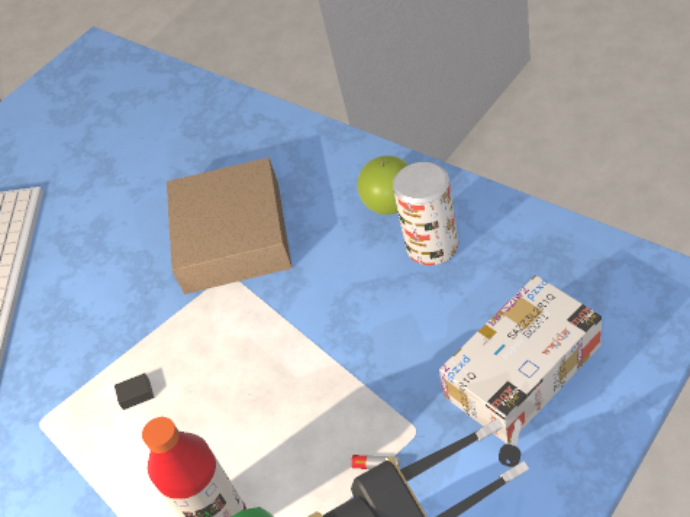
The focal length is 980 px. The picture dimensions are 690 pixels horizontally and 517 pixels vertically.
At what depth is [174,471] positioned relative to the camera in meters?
0.91

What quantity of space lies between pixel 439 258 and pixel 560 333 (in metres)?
0.21

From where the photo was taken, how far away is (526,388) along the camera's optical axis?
1.00 m

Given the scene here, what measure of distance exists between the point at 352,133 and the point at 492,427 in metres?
0.57

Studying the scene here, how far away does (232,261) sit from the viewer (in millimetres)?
1212

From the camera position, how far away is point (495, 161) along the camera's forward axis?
2.51 metres

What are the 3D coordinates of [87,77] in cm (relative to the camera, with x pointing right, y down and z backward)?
(-39.3, -27.9, -156.0)

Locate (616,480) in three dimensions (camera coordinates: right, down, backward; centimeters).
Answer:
(27.9, 22.8, -97.8)

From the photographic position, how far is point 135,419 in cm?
114.1

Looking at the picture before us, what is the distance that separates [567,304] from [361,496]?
329 millimetres

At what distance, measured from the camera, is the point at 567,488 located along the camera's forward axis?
983 mm

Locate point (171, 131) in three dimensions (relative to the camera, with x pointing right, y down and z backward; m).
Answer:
(-0.247, -0.184, -1.446)

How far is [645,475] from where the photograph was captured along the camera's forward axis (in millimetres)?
1890

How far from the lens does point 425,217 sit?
1128 mm

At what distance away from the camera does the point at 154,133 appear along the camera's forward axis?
1.45 meters
